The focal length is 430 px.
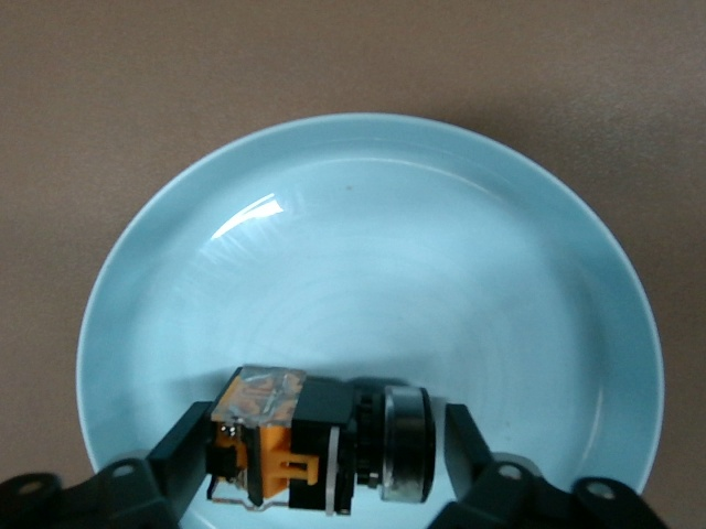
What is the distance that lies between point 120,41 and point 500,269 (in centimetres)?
14.0

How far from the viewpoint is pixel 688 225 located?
13.9cm

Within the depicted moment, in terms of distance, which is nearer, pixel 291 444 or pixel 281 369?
pixel 291 444

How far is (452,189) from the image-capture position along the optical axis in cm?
12.9

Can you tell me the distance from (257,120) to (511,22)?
0.084 meters

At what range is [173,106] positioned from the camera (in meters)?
0.137

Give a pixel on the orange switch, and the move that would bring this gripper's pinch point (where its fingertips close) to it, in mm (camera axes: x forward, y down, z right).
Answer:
(321, 452), offset (-43, -10, 0)

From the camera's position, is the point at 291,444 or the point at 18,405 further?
the point at 18,405

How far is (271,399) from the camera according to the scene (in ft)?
0.433

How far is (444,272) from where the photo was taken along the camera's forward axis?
0.454 feet

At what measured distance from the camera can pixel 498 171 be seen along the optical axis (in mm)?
124

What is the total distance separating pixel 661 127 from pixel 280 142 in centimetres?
11.9

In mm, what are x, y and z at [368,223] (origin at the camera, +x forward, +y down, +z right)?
(135, -15, 4)

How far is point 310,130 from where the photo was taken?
0.121 meters

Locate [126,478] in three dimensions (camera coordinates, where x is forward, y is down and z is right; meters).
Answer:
(0.104, 0.051, -0.056)

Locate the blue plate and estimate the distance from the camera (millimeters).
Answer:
[375,219], 135 millimeters

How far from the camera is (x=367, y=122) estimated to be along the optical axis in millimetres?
120

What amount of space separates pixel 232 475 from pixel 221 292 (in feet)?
0.184
